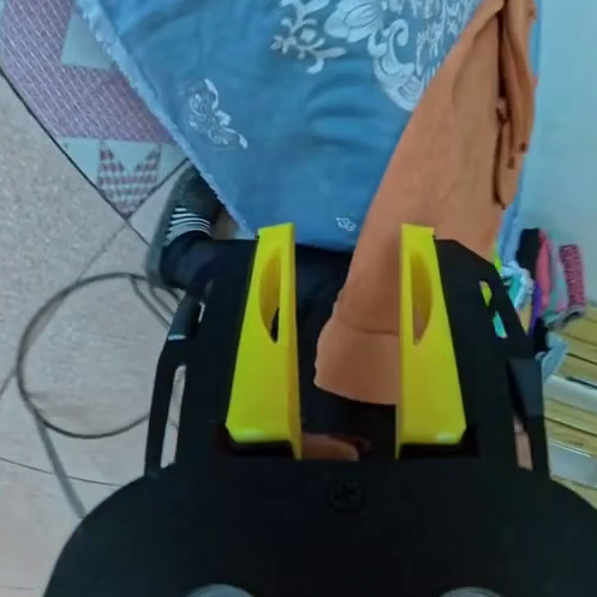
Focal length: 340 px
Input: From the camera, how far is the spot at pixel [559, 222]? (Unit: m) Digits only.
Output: 1.511
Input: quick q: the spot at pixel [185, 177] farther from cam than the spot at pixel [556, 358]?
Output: Nope.
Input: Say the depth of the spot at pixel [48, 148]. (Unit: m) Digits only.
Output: 0.554
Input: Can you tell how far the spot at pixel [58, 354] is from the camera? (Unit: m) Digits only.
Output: 0.793
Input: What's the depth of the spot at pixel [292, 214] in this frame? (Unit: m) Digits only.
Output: 0.457
